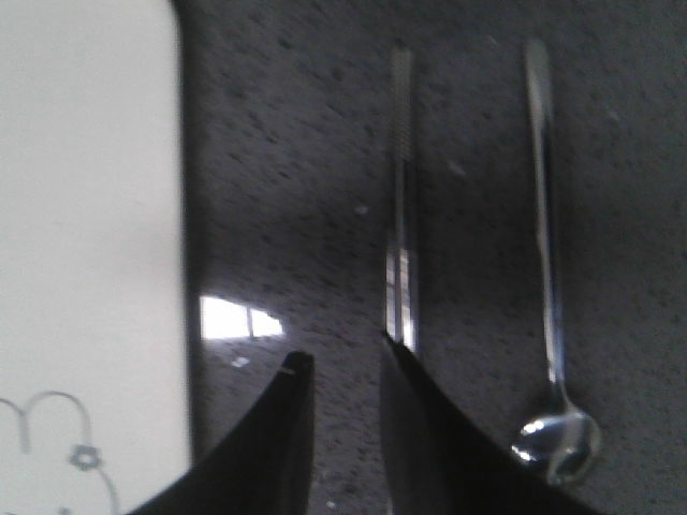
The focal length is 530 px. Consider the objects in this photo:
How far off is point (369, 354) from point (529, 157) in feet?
0.315

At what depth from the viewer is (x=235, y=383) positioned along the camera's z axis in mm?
200

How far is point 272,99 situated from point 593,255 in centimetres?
13.5

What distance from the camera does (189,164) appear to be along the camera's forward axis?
0.191 meters

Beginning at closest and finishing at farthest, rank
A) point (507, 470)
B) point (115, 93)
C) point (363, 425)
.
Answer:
point (507, 470)
point (115, 93)
point (363, 425)

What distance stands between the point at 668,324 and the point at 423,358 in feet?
0.322

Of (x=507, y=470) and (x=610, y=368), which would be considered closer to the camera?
(x=507, y=470)

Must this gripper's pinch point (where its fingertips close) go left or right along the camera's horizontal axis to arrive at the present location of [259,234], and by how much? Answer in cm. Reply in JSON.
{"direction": "left", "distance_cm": 3.3}

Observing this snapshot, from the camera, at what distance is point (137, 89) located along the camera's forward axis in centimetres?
18.5

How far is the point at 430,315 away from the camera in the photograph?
7.99 inches

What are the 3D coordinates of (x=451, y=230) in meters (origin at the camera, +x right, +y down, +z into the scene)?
(0.042, -0.006, 0.200)

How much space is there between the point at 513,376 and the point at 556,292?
0.120 feet

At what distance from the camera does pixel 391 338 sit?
0.651 feet

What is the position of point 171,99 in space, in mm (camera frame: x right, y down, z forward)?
(-59, -51, 185)

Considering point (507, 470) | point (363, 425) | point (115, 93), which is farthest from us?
point (363, 425)

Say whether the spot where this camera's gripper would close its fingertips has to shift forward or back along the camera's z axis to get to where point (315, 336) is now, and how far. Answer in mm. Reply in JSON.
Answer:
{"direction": "forward", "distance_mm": 84}

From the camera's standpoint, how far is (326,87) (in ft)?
0.630

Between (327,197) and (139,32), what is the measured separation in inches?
3.37

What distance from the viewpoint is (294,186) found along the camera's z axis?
0.194 metres

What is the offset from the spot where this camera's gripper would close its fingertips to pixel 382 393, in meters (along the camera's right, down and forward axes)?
(0.007, 0.002, 0.004)

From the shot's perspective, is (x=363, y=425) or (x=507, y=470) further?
(x=363, y=425)

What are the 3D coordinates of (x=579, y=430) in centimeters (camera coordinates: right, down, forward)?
(9.5, 7.4, 21.2)

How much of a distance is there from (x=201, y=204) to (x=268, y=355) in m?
0.062

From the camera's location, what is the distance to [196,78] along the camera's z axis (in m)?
0.189

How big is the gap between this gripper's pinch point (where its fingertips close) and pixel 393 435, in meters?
0.017

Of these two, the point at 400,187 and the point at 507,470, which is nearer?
the point at 507,470

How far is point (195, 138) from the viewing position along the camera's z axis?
190mm
